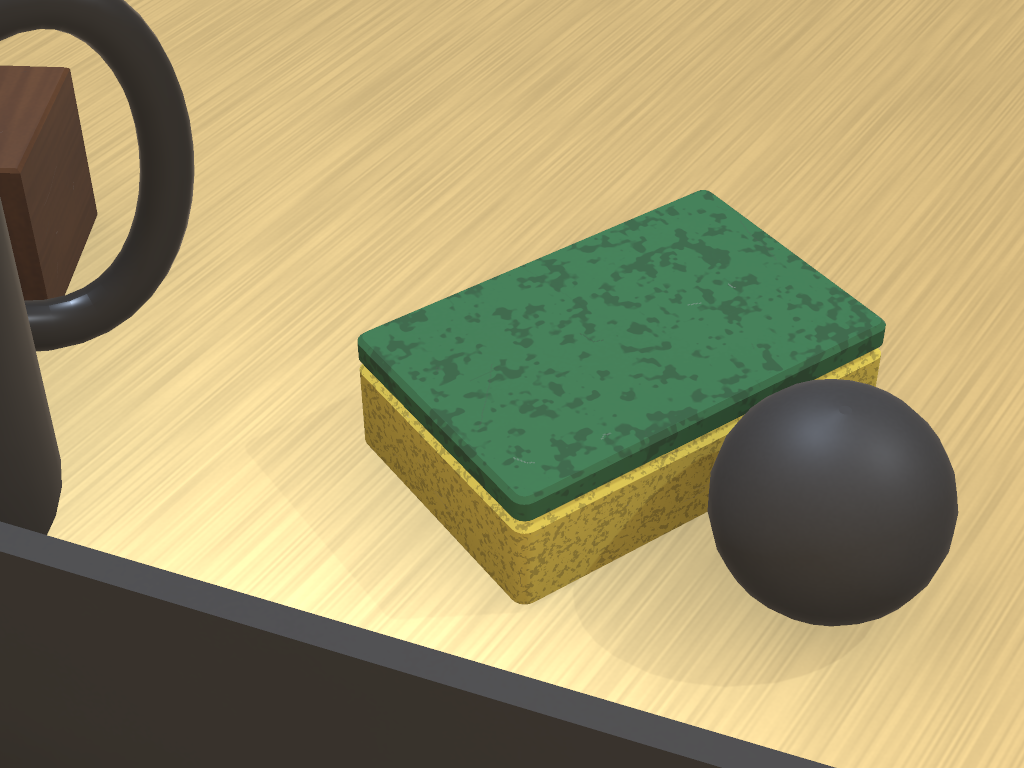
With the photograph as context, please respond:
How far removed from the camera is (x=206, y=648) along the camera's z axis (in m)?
0.231

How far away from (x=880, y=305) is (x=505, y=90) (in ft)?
0.392

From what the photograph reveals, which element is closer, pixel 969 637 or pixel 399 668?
pixel 399 668

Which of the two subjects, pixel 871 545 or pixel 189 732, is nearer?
pixel 189 732

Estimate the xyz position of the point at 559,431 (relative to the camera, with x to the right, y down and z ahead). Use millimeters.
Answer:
(8, 8, 321)

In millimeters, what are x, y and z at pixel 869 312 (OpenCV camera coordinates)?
(68, -14, 346)

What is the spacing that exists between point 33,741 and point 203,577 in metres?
0.074

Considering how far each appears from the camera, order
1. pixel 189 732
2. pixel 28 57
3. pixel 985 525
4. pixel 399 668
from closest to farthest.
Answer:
pixel 399 668, pixel 189 732, pixel 985 525, pixel 28 57

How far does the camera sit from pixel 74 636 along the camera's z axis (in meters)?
0.241

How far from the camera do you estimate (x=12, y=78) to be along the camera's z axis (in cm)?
38.8

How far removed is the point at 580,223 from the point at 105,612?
204mm

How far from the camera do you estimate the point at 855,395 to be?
12.05 inches

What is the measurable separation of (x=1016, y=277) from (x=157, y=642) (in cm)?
23.4

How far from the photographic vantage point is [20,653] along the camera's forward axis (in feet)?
0.815

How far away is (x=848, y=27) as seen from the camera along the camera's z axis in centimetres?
48.1

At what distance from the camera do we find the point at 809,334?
1.118ft

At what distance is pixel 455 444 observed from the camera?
1.051 ft
